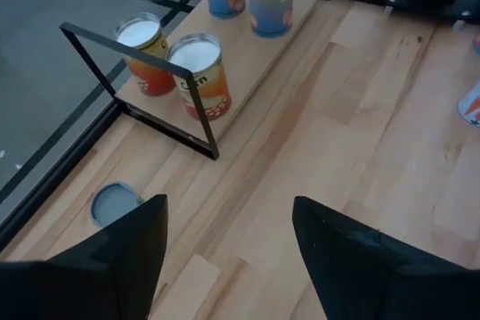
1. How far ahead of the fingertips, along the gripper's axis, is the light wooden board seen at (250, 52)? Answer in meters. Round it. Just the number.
0.40
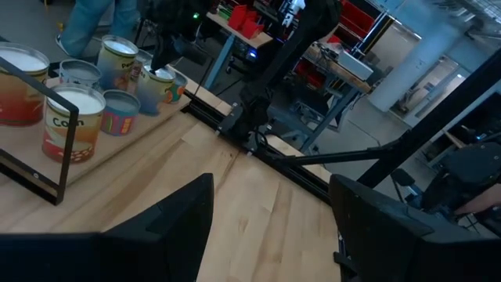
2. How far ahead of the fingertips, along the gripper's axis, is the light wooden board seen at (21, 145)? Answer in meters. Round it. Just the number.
0.24
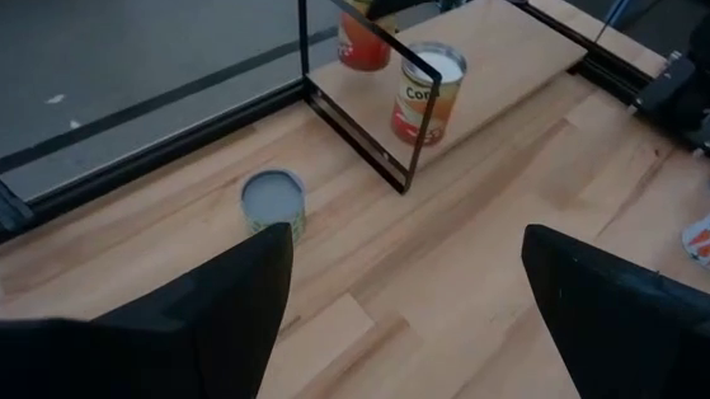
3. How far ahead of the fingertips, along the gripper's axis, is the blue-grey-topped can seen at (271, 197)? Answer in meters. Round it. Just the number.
0.28
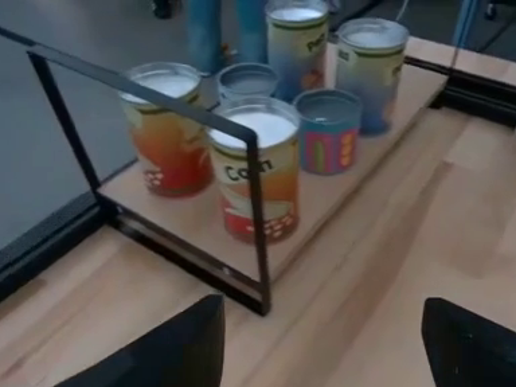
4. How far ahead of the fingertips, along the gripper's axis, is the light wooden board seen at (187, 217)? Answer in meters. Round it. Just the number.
0.28
